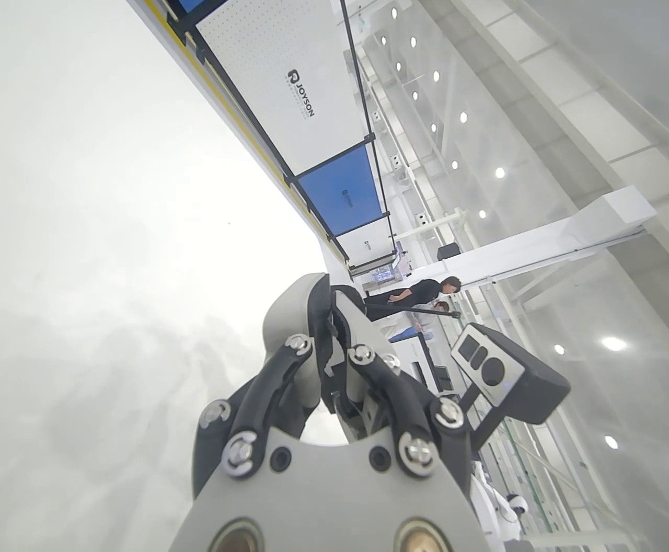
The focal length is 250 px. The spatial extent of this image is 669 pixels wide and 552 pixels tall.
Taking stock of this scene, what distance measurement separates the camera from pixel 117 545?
0.365 feet

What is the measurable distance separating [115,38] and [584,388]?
5.07m

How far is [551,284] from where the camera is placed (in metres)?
3.44

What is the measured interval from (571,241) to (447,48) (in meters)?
3.79

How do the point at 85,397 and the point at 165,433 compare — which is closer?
the point at 85,397

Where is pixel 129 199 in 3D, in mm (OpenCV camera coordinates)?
(-161, -75, 190)

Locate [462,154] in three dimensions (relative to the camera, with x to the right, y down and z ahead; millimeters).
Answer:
(2423, -2475, 4227)

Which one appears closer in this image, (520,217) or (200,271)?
(200,271)

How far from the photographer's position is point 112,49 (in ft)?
0.68

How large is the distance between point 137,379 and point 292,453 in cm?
14.9

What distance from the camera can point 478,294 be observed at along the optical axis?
4842 mm

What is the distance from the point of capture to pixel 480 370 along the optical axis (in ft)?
0.52

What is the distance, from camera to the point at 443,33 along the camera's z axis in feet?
12.51

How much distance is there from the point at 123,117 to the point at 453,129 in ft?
17.99

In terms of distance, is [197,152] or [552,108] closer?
[197,152]

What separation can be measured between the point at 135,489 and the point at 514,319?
5.42m

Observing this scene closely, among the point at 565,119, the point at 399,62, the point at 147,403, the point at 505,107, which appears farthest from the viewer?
the point at 399,62

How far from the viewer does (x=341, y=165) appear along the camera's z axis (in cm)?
256.2

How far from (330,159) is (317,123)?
397mm

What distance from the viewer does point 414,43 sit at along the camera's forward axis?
174.27 inches

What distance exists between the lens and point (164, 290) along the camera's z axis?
19.5 cm

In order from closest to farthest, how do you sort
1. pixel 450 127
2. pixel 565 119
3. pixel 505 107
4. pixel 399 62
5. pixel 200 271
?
pixel 200 271 → pixel 565 119 → pixel 505 107 → pixel 450 127 → pixel 399 62

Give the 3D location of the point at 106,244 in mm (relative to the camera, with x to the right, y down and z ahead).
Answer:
(-154, -34, 162)
